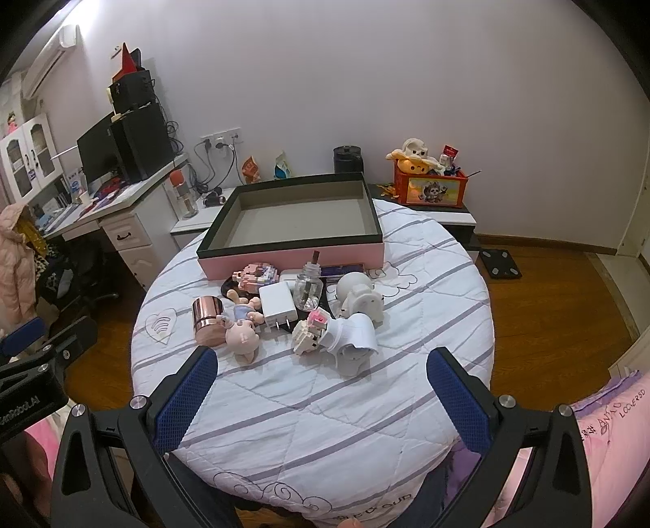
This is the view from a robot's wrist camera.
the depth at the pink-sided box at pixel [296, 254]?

353 mm

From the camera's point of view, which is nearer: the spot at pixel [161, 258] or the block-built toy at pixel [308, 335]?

the block-built toy at pixel [308, 335]

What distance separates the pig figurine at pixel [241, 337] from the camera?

265 mm

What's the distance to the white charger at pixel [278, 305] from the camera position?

301 mm

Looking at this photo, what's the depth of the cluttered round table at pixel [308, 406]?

235 mm

